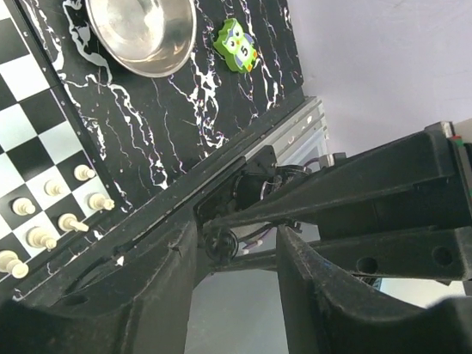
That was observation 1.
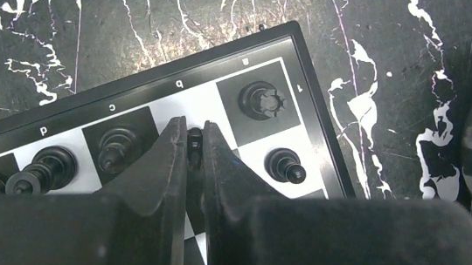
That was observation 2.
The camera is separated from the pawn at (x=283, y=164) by 16.8 cm.
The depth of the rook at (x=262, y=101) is 17.0 cm.
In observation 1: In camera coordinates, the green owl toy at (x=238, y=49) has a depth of 53.6 cm.
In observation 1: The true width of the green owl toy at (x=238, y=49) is 7.8 cm.
